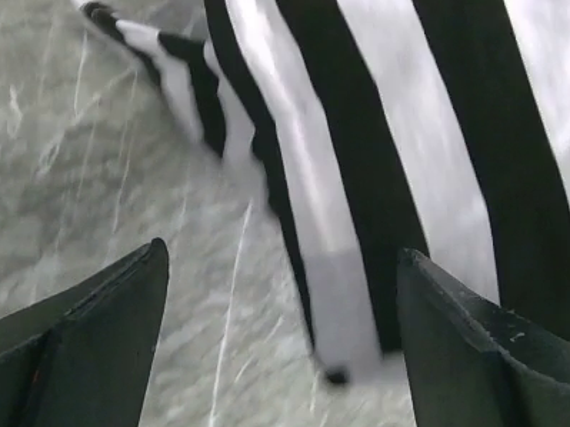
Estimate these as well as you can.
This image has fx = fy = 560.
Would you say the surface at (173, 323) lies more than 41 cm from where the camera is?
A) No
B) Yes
A)
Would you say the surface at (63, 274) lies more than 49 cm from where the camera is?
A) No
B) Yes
A)
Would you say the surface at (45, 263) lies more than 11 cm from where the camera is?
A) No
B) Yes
B)
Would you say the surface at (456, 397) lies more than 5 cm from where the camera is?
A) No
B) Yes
B)
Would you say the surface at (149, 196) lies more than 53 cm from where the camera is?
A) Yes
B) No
B)
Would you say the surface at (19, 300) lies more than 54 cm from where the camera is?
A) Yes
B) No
B)
